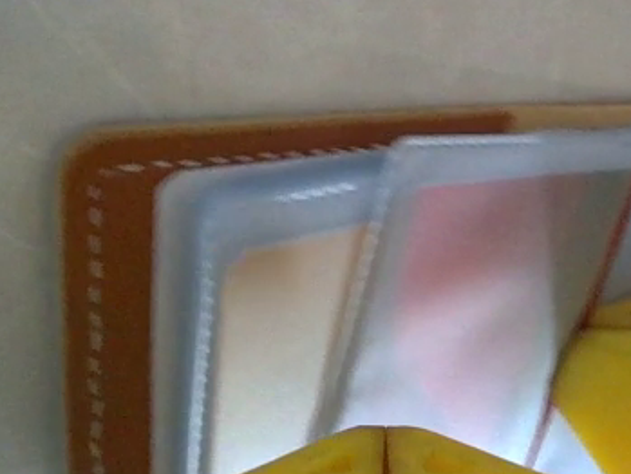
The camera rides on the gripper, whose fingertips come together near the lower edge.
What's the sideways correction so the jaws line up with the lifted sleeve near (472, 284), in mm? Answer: right: 13
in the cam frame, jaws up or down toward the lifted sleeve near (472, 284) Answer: up
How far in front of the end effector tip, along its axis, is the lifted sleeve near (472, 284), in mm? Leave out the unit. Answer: 24
